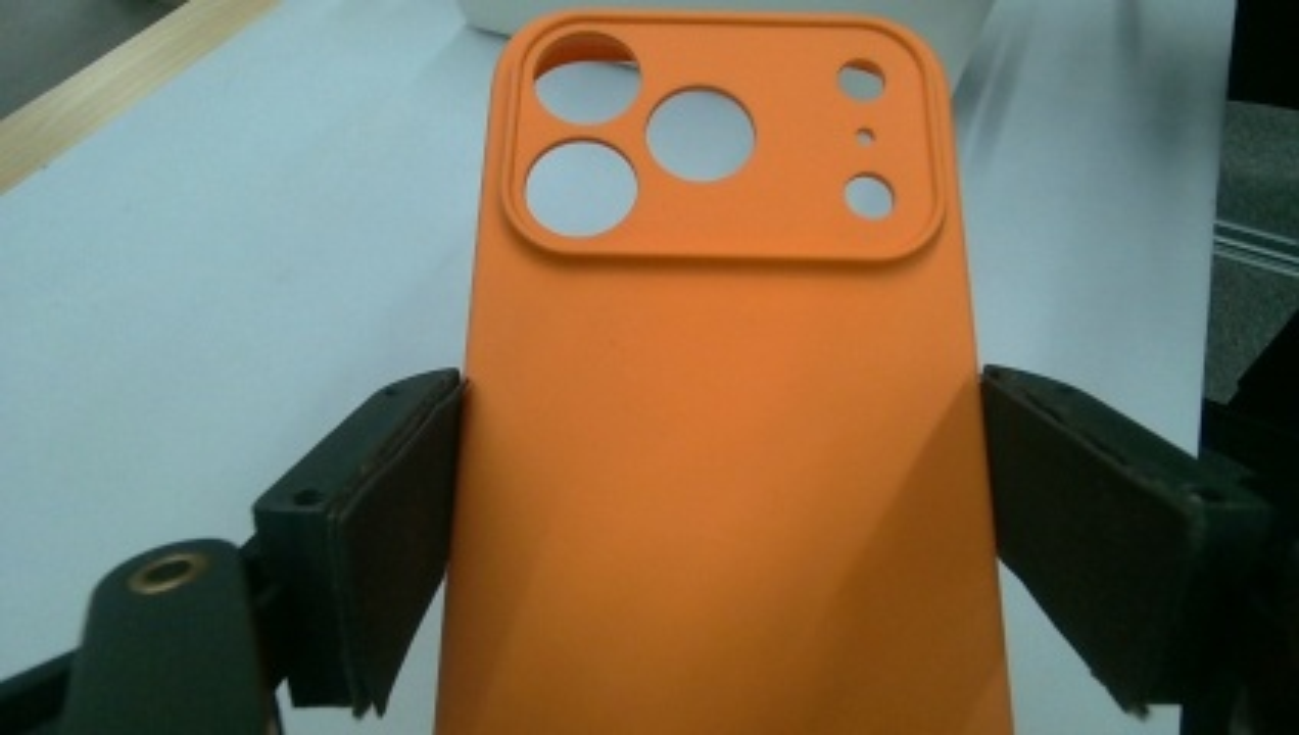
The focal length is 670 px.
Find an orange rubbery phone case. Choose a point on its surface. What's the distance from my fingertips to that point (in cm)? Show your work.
Where the fingertips would meet: pixel (706, 411), depth: about 11.4 cm
Orange rubbery phone case: pixel (724, 574), depth: about 7.9 cm
Ahead = object depth - fingertip depth = 7.9 - 11.4 = -3.5 cm
Right of the fingertips: about -0.1 cm
Down from the fingertips: about 1.7 cm
Total distance = sqrt(ahead^2 + right^2 + down^2) = sqrt((-3.5)^2 + (-0.1)^2 + 1.7^2) = 3.9 cm
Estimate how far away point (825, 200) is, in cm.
9.2
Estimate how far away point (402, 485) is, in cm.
7.1
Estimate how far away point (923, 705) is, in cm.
7.6
